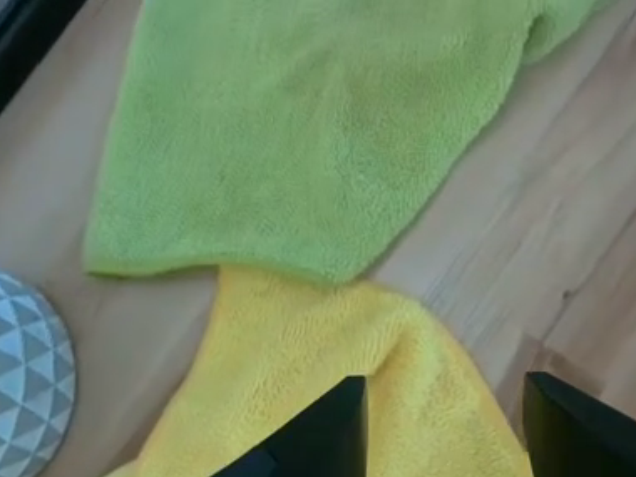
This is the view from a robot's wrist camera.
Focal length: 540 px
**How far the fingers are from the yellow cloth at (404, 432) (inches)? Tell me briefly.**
Around 5.3 inches, I'd say.

